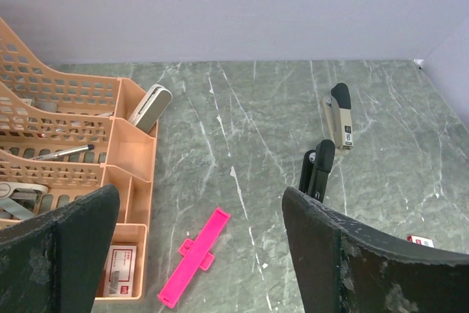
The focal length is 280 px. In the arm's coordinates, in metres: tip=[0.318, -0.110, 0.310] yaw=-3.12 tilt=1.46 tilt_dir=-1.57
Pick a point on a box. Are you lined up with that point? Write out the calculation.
Box: pixel (120, 260)
Going straight down, the gripper lands at: (172, 280)
Gap right in the image ≈ -0.073 m
Gap up in the image ≈ 0.024 m
Image right, in the arm's axes = (cos(yaw), sin(yaw)) = (cos(-3.12), sin(-3.12)) = (-1.000, -0.022)
Image up, in the arm's axes = (-sin(yaw), cos(yaw)) = (0.022, -1.000)
Move = gap right × image right + gap up × image up = -0.073 × (-1.000, -0.022) + 0.024 × (0.022, -1.000) = (0.074, -0.022) m
Goal = tip + move = (0.318, -0.110) + (0.074, -0.022) = (0.392, -0.132) m
Distance to move = √(0.074² + (-0.022)²) = 0.077 m
Lined up (within 0.02 m)? 0.077 ≥ 0.02, so no
